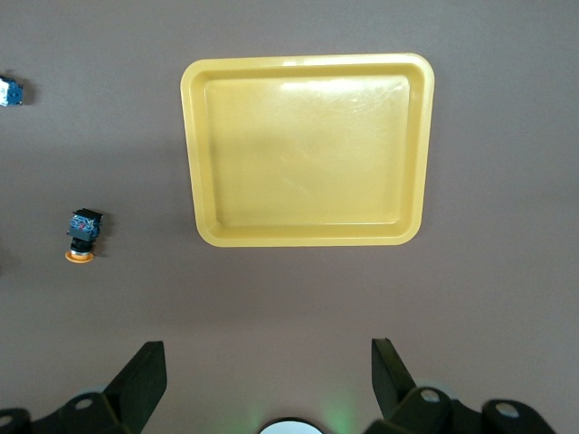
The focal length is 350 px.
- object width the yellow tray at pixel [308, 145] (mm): 328
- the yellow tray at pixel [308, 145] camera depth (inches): 19.9
